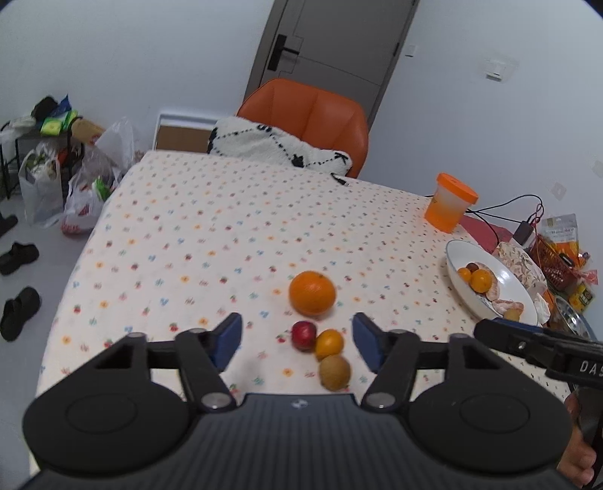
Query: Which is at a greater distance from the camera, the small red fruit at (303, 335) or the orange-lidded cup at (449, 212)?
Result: orange-lidded cup
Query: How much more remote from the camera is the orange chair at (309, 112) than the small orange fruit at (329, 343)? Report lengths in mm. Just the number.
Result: 721
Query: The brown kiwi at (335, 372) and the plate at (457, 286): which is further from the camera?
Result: plate
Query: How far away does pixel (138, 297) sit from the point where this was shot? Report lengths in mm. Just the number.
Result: 209
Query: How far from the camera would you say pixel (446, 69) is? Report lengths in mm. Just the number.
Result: 1112
